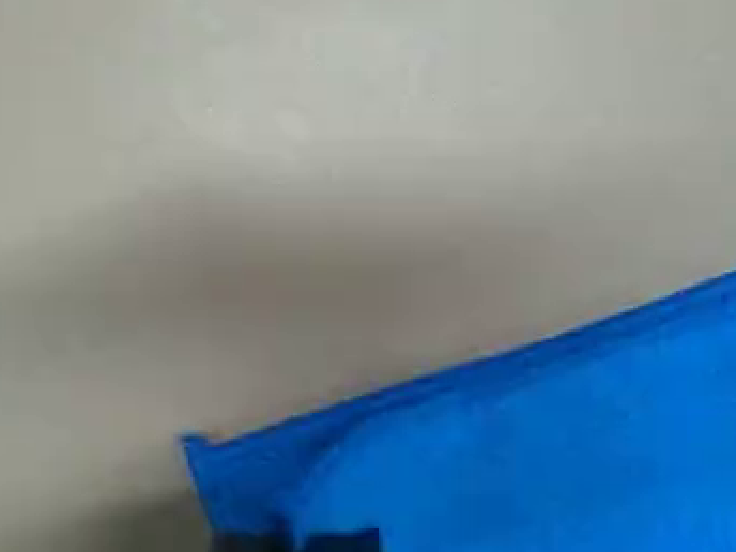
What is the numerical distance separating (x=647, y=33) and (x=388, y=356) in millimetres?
95

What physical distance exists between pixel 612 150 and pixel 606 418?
0.063m

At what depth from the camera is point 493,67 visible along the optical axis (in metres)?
0.192

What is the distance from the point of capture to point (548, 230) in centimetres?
19.6

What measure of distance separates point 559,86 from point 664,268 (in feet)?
0.162

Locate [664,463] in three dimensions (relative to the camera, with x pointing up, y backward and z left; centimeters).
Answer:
(-4.5, -19.7, -7.1)

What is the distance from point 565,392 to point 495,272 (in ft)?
0.107

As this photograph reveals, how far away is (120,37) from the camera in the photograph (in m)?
0.188

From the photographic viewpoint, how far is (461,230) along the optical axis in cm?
19.5

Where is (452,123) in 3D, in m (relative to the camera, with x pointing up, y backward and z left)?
(0.035, -0.193, -0.019)

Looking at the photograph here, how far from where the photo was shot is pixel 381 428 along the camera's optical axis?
193 millimetres

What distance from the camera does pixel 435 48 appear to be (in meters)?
0.191

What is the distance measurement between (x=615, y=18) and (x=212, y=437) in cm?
13.5

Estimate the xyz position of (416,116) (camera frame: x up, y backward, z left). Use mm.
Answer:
(36, -192, -11)

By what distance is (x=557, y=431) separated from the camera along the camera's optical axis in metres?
0.195

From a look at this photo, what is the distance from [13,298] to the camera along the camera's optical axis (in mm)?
192

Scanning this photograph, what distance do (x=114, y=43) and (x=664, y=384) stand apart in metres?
0.149

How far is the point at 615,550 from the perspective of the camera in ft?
0.651
